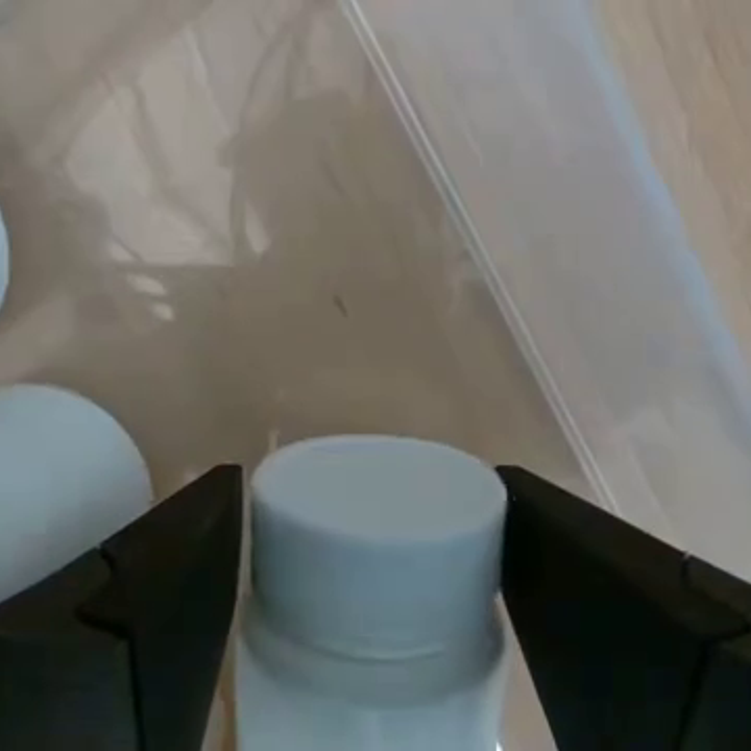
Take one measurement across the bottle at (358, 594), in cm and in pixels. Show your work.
Physical size ≈ 3.3 cm
Endpoints: (252, 592), (496, 597)
Size in pixels = √((496 - 252)² + (597 - 592)²) = 244 px
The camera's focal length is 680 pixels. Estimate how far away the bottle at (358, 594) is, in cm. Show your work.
Distance = focal length · physical size / size in pixels = 680 · 3.3 / 244 = 9.2 cm
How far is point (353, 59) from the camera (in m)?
0.105
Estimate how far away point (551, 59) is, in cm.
10.2
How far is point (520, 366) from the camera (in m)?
0.116
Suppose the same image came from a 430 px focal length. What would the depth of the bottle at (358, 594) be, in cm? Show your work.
Distance = focal length · physical size / size in pixels = 430 · 3.3 / 244 = 5.8 cm
